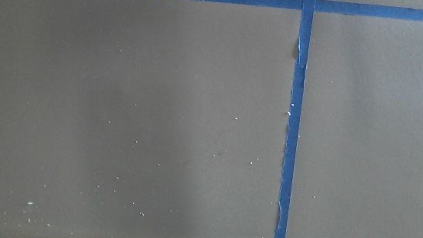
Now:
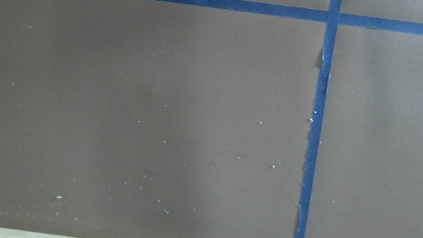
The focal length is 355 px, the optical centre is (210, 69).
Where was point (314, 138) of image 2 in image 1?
[293, 132]
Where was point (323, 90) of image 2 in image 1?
[301, 81]
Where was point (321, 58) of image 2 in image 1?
[298, 47]
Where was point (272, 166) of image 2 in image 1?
[250, 163]
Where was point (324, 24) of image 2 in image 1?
[300, 11]
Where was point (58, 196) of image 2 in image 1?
[29, 202]
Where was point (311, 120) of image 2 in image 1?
[289, 113]
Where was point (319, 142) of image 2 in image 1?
[298, 136]
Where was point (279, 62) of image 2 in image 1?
[253, 54]
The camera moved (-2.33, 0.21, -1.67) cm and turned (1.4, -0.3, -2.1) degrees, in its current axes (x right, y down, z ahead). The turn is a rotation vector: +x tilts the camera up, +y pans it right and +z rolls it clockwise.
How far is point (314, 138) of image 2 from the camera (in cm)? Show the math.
Match in image 1: (293, 132)
Lens distortion: small
Without the rotation = (293, 132) rotated by (-1.4, 0.3, 2.1) degrees = (293, 144)
Parallax in x = 293 − 314 = -21 px
Pixels from centre = 293 − 210 = 83 px
Depth = (focal length × move right − pixels from centre × move ahead) / parallax = (355 × (-2.33) − 83 × (-1.67)) / (-21) = (-827.15 − (-138.61)) / (-21) = -688.54 / (-21) = 32.8 cm
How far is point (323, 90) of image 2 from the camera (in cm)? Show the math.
Match in image 1: (301, 81)
Lens distortion: small
Without the rotation = (301, 81) rotated by (-1.4, 0.3, 2.1) degrees = (302, 93)
Parallax in x = 302 − 323 = -21 px
Pixels from centre = 302 − 210 = 92 px
Depth = (focal length × move right − pixels from centre × move ahead) / parallax = (355 × (-2.33) − 92 × (-1.67)) / (-21) = (-827.15 − (-153.64)) / (-21) = -673.51 / (-21) = 32.1 cm
